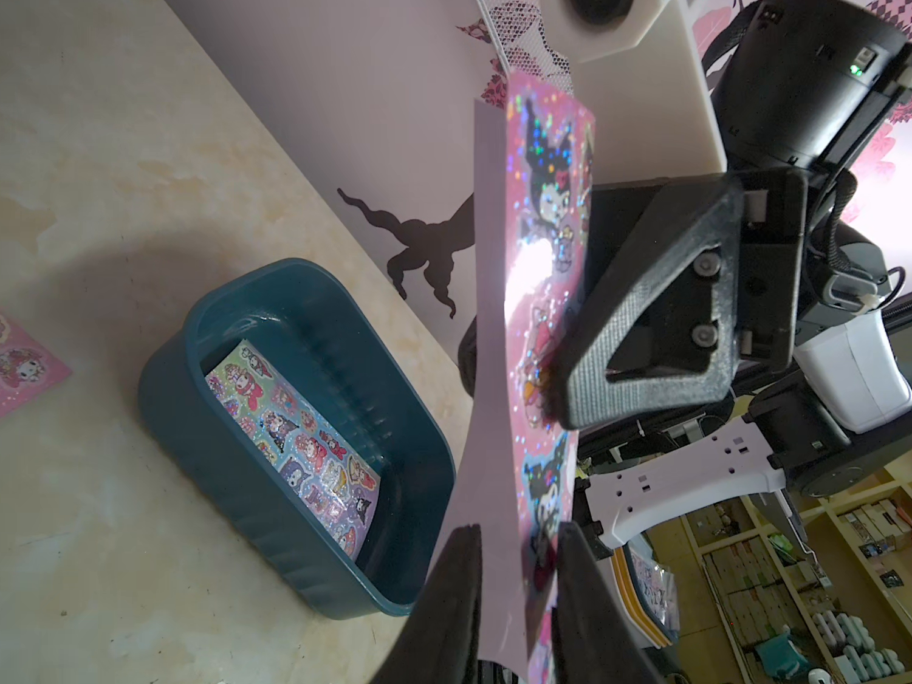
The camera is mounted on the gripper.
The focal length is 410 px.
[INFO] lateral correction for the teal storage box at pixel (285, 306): left
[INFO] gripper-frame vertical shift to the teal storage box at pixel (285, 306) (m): 0.059 down
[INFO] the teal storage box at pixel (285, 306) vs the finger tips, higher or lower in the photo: higher
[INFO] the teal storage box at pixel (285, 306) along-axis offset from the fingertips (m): 0.250
